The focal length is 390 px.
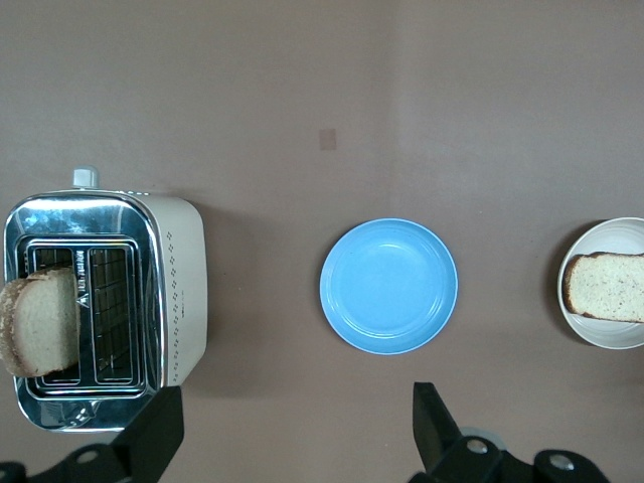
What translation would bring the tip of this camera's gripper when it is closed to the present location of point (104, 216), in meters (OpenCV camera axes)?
(-0.204, -0.090, 0.211)

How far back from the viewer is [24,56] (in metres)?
0.53

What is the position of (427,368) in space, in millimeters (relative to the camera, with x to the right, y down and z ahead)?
(156, 188, 594)

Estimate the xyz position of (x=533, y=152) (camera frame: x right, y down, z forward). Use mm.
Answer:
(307, -137, 569)

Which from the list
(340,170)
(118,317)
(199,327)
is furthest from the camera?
(340,170)

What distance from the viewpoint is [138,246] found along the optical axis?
1.254 feet

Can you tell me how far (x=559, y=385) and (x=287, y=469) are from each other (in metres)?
0.45

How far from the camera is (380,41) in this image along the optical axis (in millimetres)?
545

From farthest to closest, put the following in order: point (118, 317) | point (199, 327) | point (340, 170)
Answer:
point (340, 170)
point (199, 327)
point (118, 317)

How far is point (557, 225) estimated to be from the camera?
581 millimetres

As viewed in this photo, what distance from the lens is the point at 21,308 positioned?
1.133ft

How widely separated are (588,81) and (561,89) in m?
0.04

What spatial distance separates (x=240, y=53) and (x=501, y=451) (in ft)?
1.85

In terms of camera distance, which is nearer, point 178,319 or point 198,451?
point 178,319

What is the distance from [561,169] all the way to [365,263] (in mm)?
323

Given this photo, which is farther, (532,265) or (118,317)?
(532,265)

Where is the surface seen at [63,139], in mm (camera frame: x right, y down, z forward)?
(-366, -149, 541)

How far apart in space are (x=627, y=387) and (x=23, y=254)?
2.740 ft

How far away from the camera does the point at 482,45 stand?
55.1cm

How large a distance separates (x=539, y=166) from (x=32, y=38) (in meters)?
0.73

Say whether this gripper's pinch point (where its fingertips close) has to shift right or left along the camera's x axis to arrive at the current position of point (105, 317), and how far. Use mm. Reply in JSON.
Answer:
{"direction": "left", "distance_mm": 221}

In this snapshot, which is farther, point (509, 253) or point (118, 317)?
point (509, 253)

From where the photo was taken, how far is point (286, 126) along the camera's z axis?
551 millimetres

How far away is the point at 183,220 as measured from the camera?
0.47 metres

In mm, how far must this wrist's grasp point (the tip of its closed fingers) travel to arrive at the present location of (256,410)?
475

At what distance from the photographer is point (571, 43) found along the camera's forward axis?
55.5 cm

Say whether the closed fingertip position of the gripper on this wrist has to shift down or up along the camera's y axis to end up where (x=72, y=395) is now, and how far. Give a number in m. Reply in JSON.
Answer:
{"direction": "down", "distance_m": 0.091}
